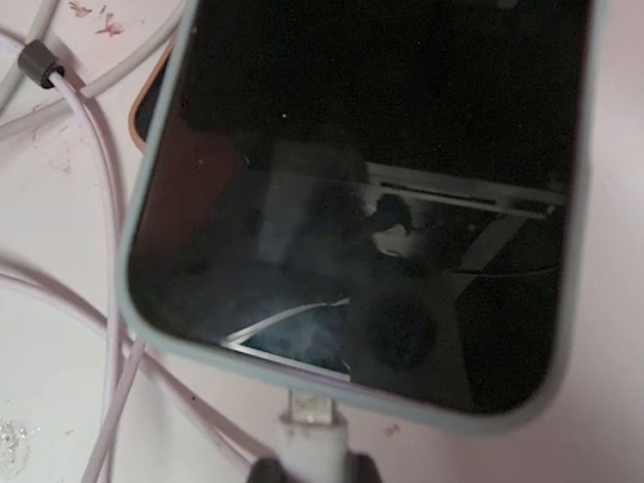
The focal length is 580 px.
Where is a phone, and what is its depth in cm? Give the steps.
Location: (347, 248)
Endpoints: (179, 33), (588, 86)
Size in the image = sqrt((588 - 179)**2 + (86 - 33)**2) = 412 px
Actual size ~ 7.2 cm
Distance from the camera = focal length * actual size / size in the image = 580 * 7.2 / 412 = 10.1 cm
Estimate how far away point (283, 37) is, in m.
0.106
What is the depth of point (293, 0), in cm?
10.7
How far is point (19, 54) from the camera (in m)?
0.223
